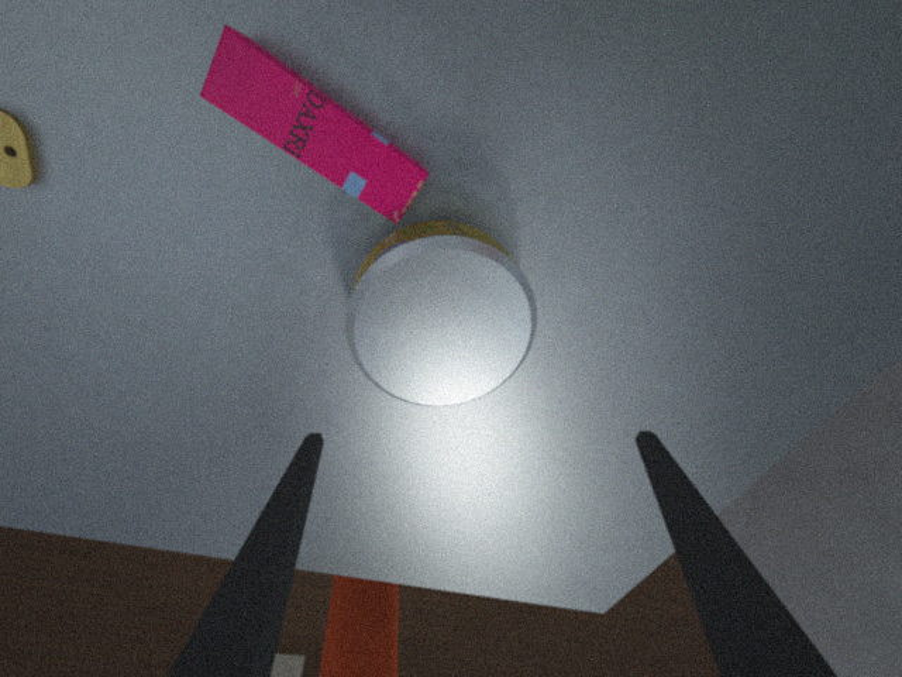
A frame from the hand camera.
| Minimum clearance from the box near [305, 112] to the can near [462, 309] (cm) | 0.5 |
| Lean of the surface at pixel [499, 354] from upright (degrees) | 90 |
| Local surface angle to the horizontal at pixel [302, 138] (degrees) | 0 |
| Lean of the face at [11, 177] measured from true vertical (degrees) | 90 |
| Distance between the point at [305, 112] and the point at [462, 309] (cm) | 9.1 |
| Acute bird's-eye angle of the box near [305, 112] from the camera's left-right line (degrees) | 35 |
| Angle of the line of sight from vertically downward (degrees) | 30 |
